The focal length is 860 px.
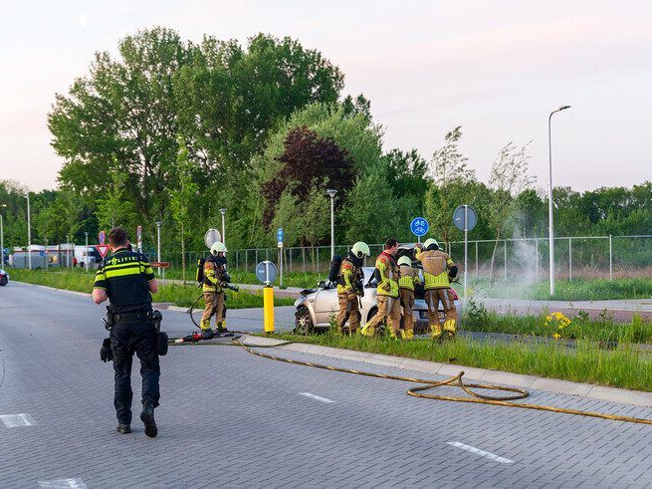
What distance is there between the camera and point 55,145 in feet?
213

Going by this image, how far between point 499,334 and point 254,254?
39342 mm

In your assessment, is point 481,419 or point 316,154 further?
point 316,154

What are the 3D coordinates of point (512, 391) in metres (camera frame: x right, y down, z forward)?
(2.20, 1.74, 10.16)

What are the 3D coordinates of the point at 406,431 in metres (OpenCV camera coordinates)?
(0.76, 1.77, 8.14)

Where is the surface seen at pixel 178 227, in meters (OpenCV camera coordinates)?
(-6.83, -0.79, 40.09)

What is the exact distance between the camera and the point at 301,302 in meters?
18.1

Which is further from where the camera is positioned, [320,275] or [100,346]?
[320,275]

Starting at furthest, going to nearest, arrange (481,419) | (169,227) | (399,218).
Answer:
(169,227)
(399,218)
(481,419)

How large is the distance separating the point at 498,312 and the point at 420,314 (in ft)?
15.6

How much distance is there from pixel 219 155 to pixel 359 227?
14.8 m

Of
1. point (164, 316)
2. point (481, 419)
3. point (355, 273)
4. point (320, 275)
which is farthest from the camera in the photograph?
point (320, 275)

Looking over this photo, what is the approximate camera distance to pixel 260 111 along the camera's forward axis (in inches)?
2492

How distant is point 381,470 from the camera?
6.59 m

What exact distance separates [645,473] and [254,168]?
52.6 m

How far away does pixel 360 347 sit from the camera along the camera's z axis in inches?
567

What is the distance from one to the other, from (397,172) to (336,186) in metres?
19.4

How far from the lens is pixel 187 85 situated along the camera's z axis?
61.4m

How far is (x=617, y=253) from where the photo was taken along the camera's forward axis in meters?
35.3

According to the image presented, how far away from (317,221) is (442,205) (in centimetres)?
1575

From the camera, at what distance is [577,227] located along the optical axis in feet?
192

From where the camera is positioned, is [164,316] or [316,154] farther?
[316,154]

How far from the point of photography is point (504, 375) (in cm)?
1121
